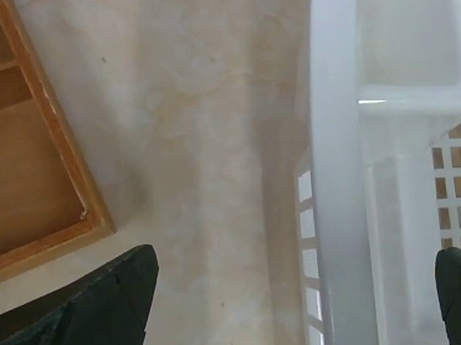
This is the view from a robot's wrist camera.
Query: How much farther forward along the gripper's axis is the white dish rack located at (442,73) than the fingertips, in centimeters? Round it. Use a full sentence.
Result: To be level with the white dish rack located at (442,73), the gripper must still advance 11cm.
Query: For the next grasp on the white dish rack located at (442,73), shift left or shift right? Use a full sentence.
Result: The lateral correction needed for the white dish rack located at (442,73) is to the right.
